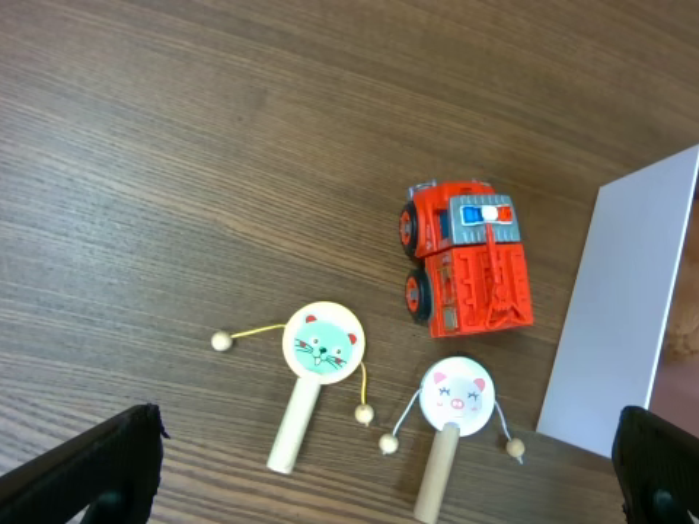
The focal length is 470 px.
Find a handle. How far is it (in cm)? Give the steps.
Pixel: (297, 414)
Endpoints: (278, 470), (308, 379)
Size in the image = sqrt((308 - 278)**2 + (470 - 379)**2) = 96 px
Physical size ~ 5.2 cm
Distance = focal length * physical size / size in the image = 470 * 5.2 / 96 = 25.5 cm
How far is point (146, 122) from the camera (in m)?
0.29
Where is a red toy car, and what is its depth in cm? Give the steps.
Pixel: (459, 230)
Endpoints: (456, 183), (471, 332)
Size in the image = sqrt((471 - 456)**2 + (332 - 183)**2) = 150 px
Physical size ~ 8.9 cm
Distance = focal length * physical size / size in the image = 470 * 8.9 / 150 = 27.9 cm
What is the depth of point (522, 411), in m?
0.32
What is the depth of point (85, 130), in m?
0.28
